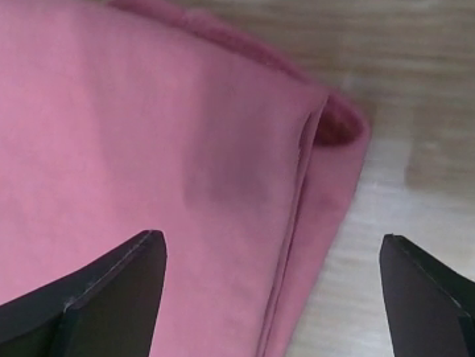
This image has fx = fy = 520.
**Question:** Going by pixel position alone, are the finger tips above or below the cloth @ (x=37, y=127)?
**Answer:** below

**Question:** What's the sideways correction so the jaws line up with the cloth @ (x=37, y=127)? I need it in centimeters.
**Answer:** 7.9 cm left

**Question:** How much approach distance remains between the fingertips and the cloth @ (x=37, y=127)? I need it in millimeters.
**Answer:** about 42 mm

